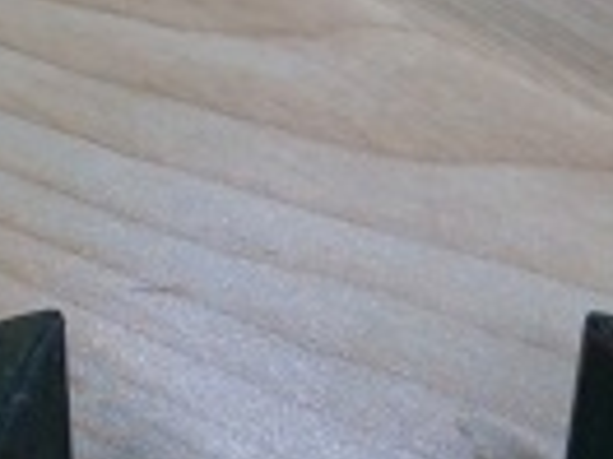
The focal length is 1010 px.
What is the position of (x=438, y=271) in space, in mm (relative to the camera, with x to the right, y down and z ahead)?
(17, 6, 134)

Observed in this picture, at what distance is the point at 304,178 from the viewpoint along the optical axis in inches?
5.60

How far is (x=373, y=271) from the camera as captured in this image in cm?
13.3

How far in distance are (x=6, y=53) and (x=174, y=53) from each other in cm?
2.5

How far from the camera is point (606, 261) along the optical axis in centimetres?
13.6

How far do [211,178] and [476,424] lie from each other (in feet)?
0.163

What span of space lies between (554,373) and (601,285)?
1.5 centimetres

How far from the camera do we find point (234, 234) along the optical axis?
0.136 metres

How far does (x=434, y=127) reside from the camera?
0.149 metres

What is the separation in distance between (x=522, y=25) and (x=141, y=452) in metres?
0.089

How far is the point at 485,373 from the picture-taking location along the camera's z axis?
0.412ft

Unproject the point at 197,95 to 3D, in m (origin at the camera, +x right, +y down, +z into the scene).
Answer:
(-0.016, -0.019, 0.150)

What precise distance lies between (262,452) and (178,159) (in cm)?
4.6

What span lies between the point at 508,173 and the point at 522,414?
1.46 inches

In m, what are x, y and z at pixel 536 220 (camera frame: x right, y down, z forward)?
(0.031, -0.001, 0.140)

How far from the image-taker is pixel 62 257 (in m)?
0.132

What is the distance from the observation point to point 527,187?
143 millimetres

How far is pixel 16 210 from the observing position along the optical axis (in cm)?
13.7
